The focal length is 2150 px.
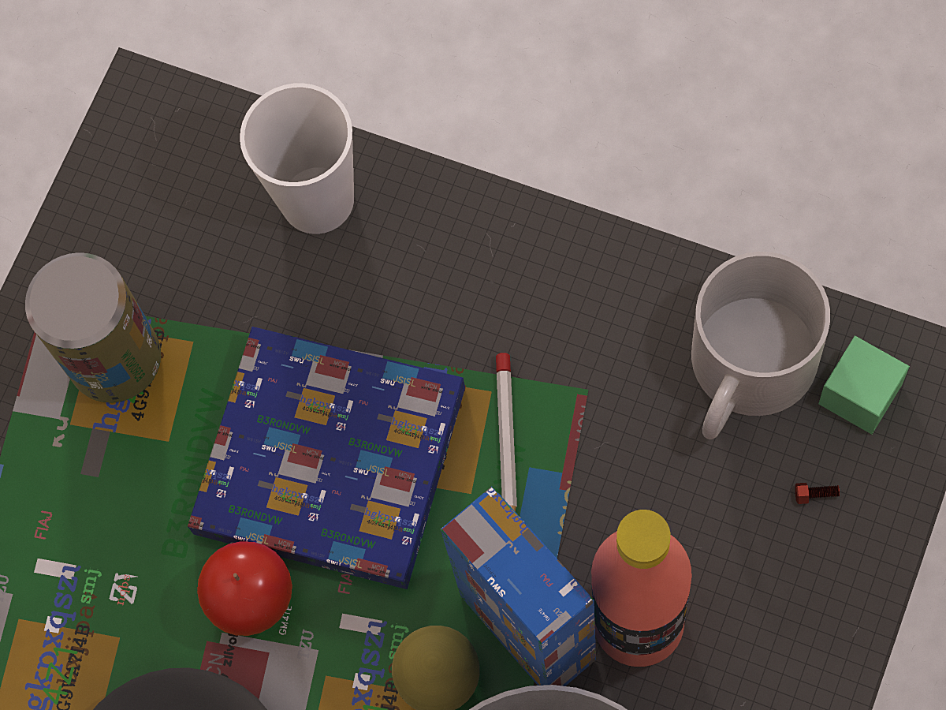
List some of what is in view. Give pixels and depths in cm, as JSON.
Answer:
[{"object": "cup", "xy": [302, 151], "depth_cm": 151.3}, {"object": "pencil", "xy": [506, 429], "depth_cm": 145.8}]

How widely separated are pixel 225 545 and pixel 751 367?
377 millimetres

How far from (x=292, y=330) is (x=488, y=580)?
32.2 cm

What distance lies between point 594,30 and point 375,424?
121.8 centimetres

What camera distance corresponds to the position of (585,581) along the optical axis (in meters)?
1.431

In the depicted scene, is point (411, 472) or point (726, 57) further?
point (726, 57)

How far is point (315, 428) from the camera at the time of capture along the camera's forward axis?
57.13 inches

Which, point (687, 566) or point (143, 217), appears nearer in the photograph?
point (687, 566)

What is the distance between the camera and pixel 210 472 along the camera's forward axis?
1.446 meters

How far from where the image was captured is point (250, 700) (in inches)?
55.01

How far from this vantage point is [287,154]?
1.507m

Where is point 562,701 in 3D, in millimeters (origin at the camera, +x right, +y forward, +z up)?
(56, 1343, -216)

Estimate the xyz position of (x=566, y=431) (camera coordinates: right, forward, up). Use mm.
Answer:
(64, 1464, -52)

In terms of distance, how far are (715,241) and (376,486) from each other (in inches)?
43.80

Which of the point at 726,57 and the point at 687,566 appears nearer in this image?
the point at 687,566

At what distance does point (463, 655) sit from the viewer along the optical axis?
1.369 metres

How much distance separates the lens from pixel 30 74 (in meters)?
2.595

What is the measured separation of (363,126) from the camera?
8.352 ft
